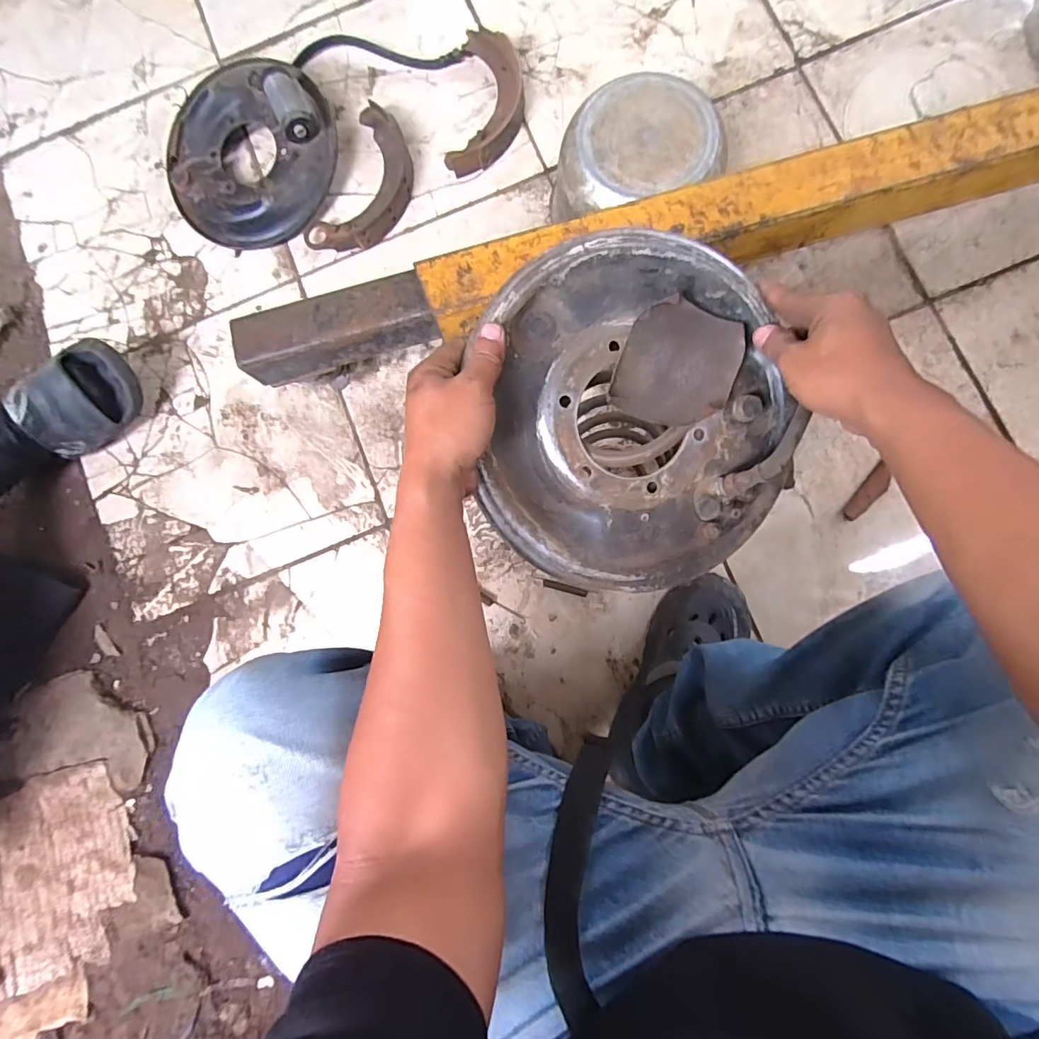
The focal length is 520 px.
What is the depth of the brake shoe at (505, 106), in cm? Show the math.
Edges: (487, 29), (462, 177)
Real span across the view ≈ 22.0 cm
Span in pixels = √((487 − 462)² + (177 − 29)²) = 150 px
Distance from the camera = focal length × real span / span in pixels = 520 × 22.0 / 150 = 76.3 cm
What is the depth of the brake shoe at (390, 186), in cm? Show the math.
Edges: (379, 105), (312, 249)
Real span across the view ≈ 23.4 cm
Span in pixels = √((379 − 312)² + (249 − 105)²) = 159 px
Distance from the camera = focal length × real span / span in pixels = 520 × 23.4 / 159 = 76.5 cm
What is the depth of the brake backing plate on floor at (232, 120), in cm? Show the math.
Edges: (253, 57), (253, 249)
Real span across the view ≈ 28.0 cm
Span in pixels = 249 − 57 = 192 px
Distance from the camera = focal length × real span / span in pixels = 520 × 28.0 / 192 = 75.8 cm
